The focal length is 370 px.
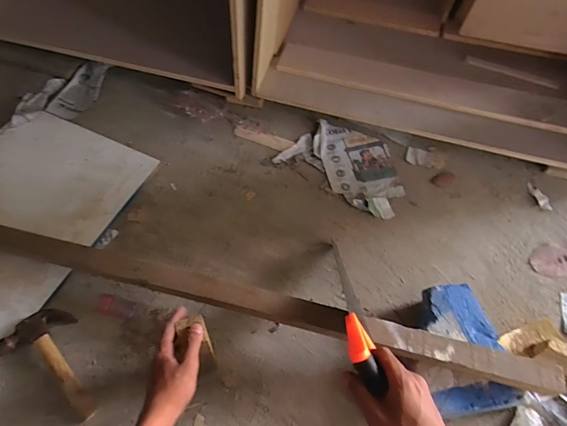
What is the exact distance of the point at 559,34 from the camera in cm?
98.9

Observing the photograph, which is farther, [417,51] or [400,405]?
[417,51]

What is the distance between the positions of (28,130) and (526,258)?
1.23 meters

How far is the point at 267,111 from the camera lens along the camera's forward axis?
3.368ft

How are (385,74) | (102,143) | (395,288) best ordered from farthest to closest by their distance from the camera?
(385,74) > (102,143) > (395,288)

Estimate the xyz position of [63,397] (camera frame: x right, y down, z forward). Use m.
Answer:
(-0.389, 0.325, 0.626)

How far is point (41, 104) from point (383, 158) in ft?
3.01

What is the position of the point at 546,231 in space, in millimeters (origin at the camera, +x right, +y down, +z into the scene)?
(594, 41, 897)

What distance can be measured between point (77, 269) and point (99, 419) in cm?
27.7

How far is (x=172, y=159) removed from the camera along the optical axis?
0.91 meters

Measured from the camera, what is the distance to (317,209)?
86.7cm

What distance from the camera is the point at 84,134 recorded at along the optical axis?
91.3 cm

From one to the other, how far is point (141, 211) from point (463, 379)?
704mm

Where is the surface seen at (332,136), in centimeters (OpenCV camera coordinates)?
(12.5, -19.7, 97.6)

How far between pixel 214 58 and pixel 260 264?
1.964 feet

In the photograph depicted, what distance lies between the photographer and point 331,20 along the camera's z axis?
1115mm

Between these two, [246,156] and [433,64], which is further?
[433,64]

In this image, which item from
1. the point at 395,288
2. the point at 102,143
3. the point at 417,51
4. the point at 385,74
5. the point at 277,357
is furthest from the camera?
the point at 417,51

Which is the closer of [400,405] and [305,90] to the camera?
[400,405]

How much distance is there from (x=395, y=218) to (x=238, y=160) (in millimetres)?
401

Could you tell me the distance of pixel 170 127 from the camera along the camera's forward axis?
3.100 feet

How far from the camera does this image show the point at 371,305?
767 millimetres

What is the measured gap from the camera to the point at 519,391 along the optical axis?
25.15 inches
